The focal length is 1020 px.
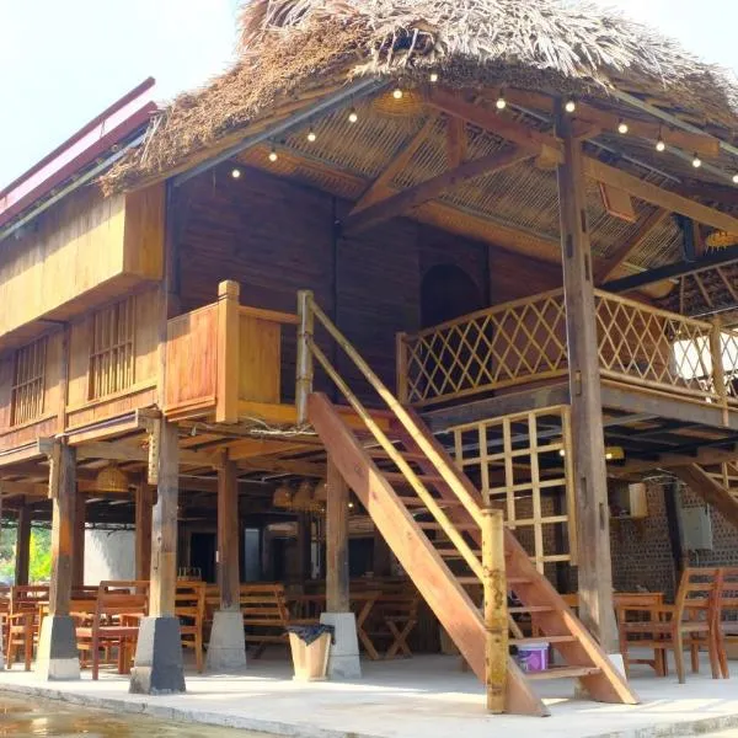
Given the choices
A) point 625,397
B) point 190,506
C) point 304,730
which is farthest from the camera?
point 190,506

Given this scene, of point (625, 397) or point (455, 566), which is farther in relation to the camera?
point (455, 566)

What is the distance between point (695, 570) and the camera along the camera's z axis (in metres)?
8.92

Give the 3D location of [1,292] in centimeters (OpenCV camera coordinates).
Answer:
(-425, -89, 1175)

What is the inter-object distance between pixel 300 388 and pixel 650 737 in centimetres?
464

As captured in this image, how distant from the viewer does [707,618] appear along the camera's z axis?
30.0 feet

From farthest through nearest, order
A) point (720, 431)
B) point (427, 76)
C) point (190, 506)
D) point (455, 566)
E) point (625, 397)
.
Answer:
point (190, 506)
point (455, 566)
point (720, 431)
point (625, 397)
point (427, 76)

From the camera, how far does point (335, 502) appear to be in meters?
9.98

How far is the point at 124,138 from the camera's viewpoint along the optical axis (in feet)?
32.2

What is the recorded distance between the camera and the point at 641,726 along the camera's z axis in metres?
6.14

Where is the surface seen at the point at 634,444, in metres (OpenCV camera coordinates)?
(3.18, 0.91, 12.21)

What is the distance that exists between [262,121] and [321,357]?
7.38 feet

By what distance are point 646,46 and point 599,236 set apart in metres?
5.12

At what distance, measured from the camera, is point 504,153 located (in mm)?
9305

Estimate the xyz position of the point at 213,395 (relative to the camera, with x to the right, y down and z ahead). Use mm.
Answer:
(-1336, 227, 8727)

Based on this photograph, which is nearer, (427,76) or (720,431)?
(427,76)

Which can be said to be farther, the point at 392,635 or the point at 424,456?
the point at 392,635

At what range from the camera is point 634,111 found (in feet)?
27.9

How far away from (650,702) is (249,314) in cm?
464

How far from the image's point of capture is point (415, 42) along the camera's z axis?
24.7 feet

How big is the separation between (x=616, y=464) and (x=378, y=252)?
4.30 m

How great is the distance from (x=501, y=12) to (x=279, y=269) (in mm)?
4144

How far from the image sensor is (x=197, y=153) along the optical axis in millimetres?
9031
